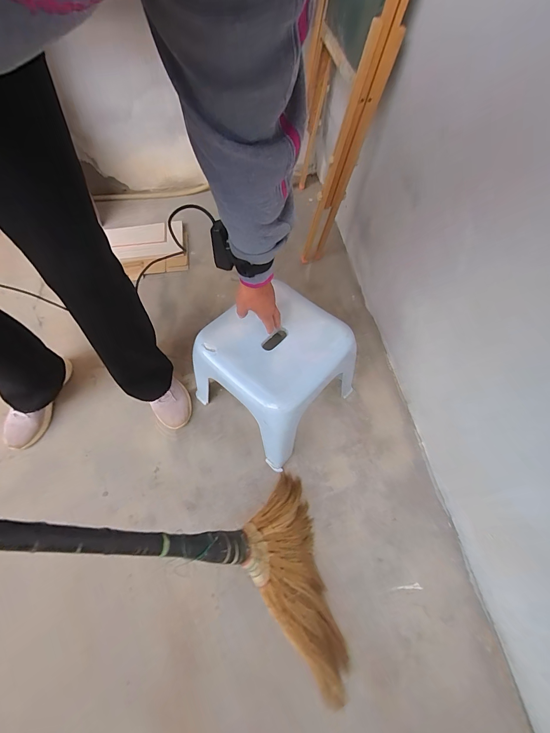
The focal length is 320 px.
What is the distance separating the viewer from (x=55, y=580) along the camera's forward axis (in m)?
0.669

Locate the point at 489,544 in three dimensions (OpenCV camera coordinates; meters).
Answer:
(0.416, 0.346, 0.626)

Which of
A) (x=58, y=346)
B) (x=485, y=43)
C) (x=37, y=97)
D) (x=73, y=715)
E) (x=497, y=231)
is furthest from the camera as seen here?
(x=58, y=346)

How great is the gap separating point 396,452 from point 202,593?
0.546m

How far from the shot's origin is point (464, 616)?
2.130 feet

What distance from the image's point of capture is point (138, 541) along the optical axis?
1.433 ft

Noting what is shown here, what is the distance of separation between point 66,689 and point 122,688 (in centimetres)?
10.6

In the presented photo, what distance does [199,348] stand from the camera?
2.154 feet

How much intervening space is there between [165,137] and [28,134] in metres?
0.909

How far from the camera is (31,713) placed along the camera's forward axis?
1.930ft

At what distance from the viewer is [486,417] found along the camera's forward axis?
22.79 inches

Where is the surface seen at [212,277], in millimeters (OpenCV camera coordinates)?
(-217, -309, 1119)

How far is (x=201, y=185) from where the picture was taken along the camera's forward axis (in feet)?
4.219

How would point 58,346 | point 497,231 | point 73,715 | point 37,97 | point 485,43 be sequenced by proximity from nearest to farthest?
1. point 37,97
2. point 497,231
3. point 485,43
4. point 73,715
5. point 58,346

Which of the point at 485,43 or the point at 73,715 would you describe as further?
the point at 73,715

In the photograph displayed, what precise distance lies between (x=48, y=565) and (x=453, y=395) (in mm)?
921

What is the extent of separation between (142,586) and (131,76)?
55.79 inches

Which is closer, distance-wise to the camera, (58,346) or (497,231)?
(497,231)

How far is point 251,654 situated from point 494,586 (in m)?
0.492

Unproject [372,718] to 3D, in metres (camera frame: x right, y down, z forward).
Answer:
(0.177, 0.638, 0.583)

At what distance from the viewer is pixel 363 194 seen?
956mm

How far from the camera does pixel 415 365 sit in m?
0.798

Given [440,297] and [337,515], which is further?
[337,515]
